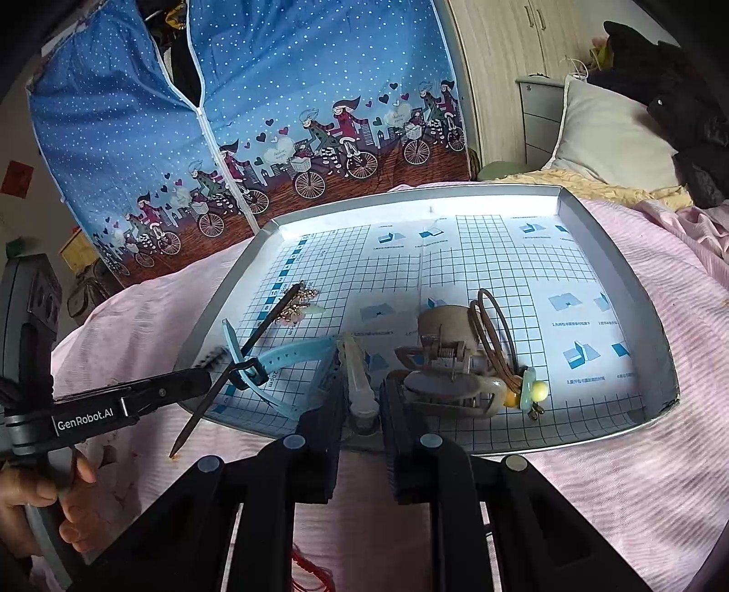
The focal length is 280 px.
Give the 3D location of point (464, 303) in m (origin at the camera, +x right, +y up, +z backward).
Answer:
(0.076, 0.010, -0.195)

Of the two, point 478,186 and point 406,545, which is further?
point 478,186

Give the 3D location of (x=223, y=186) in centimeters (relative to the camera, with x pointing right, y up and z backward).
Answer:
(-42.7, 41.0, -73.5)

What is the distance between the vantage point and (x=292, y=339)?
0.723ft

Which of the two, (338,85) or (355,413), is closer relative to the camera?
(355,413)

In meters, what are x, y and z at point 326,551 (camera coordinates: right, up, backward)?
(-0.018, -0.128, -0.112)

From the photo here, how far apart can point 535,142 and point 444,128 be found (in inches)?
14.13

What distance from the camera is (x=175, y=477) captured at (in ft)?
0.52

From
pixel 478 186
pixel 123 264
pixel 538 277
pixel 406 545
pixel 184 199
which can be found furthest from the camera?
pixel 123 264

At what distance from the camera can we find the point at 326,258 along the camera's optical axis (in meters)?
0.28

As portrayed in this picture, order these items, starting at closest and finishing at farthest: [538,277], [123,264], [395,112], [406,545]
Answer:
[406,545], [538,277], [395,112], [123,264]

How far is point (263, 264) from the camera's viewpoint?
0.31 m

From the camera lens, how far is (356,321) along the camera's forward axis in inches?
8.44

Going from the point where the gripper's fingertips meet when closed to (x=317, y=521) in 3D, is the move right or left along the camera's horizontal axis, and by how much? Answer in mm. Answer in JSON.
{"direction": "left", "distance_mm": 25}

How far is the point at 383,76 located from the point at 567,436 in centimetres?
87.7

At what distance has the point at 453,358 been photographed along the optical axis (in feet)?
0.41

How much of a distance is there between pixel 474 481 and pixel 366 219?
0.29m

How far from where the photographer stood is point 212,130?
600 millimetres

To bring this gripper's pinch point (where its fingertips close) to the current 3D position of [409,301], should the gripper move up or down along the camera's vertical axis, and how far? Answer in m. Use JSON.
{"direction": "up", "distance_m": 0.048}

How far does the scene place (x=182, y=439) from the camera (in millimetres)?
142

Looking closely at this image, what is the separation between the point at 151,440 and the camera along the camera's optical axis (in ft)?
0.60

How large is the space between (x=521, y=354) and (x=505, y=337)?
0.052 feet

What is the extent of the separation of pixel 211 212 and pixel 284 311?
77.8 cm

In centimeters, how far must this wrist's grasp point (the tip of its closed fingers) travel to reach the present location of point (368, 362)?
5.7

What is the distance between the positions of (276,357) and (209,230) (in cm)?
88.7

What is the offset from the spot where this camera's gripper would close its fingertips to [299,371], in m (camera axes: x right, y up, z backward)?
(-0.045, -0.003, -0.066)

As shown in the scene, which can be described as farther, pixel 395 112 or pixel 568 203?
pixel 395 112
